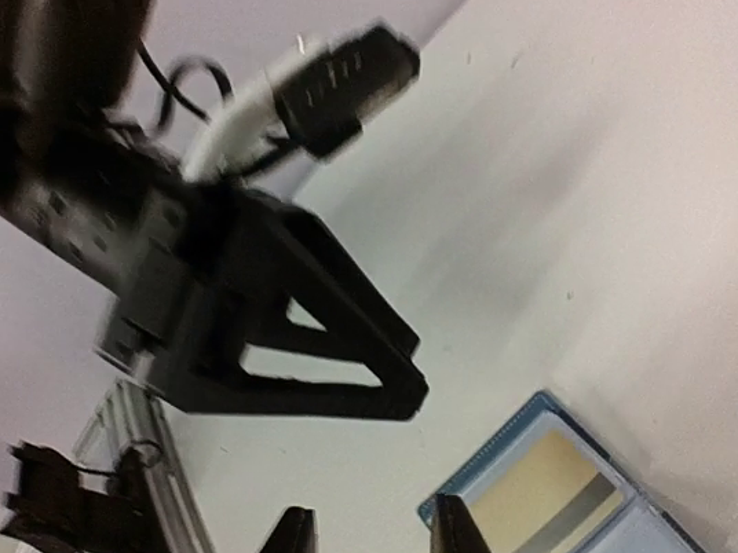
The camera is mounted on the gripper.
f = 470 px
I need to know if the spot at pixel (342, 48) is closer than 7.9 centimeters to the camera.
no

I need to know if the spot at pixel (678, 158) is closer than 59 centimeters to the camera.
yes

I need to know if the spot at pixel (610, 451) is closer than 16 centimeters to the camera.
no

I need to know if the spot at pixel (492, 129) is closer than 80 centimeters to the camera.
yes

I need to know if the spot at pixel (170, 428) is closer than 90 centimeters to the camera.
yes

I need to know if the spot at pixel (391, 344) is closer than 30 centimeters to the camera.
yes

